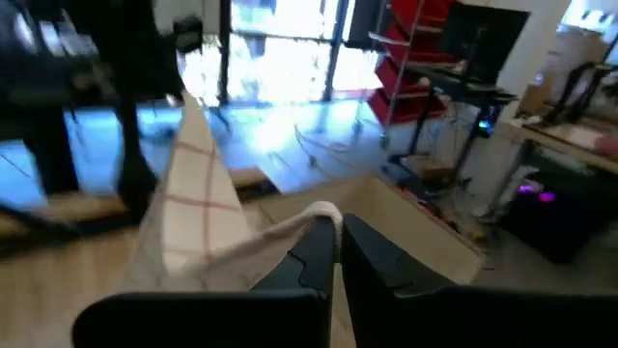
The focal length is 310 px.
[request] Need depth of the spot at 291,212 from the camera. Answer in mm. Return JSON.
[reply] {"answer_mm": 672}
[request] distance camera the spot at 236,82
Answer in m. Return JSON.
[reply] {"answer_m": 3.527}
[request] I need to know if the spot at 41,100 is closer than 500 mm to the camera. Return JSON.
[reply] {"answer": false}
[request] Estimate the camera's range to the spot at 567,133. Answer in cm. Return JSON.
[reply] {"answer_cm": 217.7}
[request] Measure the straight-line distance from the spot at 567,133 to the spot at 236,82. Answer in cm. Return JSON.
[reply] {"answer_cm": 307.3}
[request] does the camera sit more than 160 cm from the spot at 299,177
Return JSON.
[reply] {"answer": true}
